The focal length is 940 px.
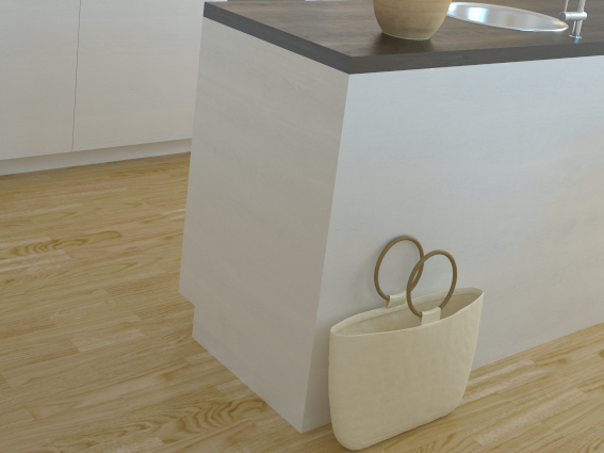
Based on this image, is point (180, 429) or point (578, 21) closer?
point (180, 429)

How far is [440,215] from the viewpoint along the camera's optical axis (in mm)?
2415

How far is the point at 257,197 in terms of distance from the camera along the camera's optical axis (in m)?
2.38

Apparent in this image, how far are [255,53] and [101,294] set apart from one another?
1006 millimetres

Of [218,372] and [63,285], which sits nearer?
[218,372]

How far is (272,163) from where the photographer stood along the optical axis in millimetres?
2312

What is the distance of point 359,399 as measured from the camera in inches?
89.1

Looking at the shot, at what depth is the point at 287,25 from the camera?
7.45ft

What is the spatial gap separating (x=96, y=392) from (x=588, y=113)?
1.54 m

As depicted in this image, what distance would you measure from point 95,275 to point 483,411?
4.13 ft

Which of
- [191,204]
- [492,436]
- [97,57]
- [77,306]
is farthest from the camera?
[97,57]

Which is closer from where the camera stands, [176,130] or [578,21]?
[578,21]

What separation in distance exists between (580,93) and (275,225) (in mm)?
952

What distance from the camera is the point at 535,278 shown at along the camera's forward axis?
2.80 metres

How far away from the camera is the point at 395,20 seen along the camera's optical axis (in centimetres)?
225

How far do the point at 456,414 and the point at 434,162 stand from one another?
0.69 m

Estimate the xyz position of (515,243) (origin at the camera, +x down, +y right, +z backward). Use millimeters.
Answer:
(46, 596, -2668)

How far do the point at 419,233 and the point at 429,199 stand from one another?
0.30 feet

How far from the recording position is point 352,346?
221 cm

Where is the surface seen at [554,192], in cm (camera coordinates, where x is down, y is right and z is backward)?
(-10, 72, -270)

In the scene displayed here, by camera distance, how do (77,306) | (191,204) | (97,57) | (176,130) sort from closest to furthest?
1. (191,204)
2. (77,306)
3. (97,57)
4. (176,130)

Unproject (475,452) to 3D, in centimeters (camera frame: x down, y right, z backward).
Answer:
(55, 43, -241)

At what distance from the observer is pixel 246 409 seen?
8.04 feet
